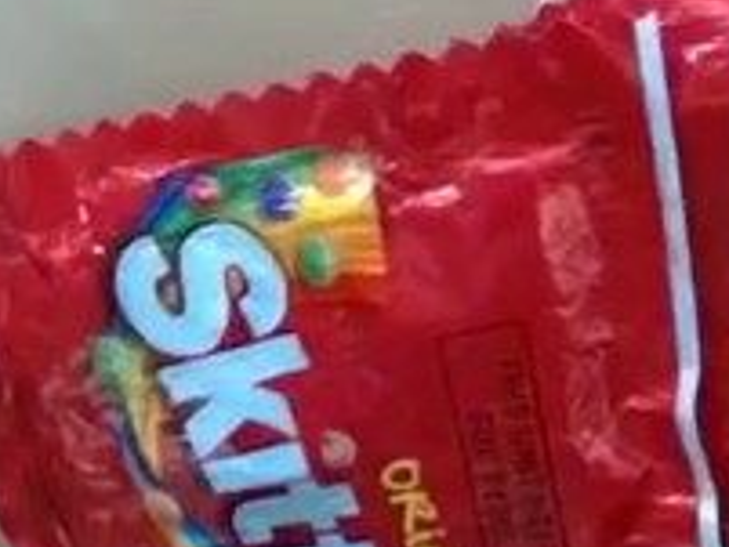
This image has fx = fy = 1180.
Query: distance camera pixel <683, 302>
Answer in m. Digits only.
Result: 0.091
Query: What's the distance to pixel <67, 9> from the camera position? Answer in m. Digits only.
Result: 0.106
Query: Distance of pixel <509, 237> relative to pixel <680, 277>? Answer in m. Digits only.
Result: 0.014
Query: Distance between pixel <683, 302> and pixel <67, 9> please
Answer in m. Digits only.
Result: 0.059
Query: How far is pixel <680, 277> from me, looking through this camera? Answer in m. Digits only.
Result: 0.091
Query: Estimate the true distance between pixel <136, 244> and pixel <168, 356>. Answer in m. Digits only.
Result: 0.010
